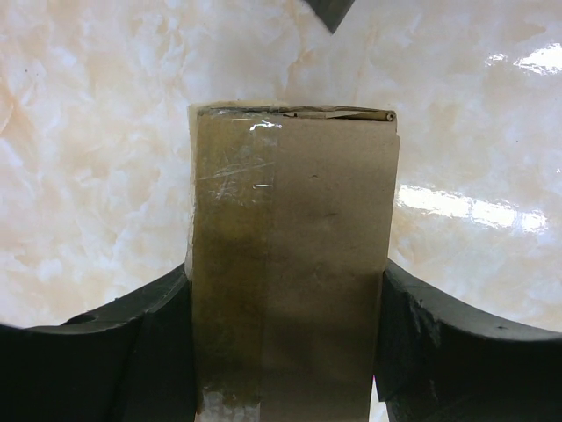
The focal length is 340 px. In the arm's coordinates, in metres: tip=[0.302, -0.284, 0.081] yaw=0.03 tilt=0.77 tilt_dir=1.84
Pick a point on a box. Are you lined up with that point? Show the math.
Box: at (285, 263)
Going straight down, the gripper lands at: (287, 255)
Gap right in the image ≈ 0.009 m
Gap up in the image ≈ 0.010 m (measured in the arm's xy plane; from this camera angle, the point appears below the landing spot)
Image right, in the arm's axes = (cos(yaw), sin(yaw)) = (cos(0.03), sin(0.03)) = (1.000, 0.030)
Image up, in the arm's axes = (-sin(yaw), cos(yaw)) = (-0.030, 1.000)
Move = gap right × image right + gap up × image up = 0.009 × (1.000, 0.030) + 0.010 × (-0.030, 1.000) = (0.009, 0.010) m
Goal = tip + move = (0.302, -0.284) + (0.009, 0.010) = (0.311, -0.274) m
Length of the move = √(0.009² + 0.010²) = 0.013 m
Lined up (within 0.02 m)? 0.013 < 0.02, so yes
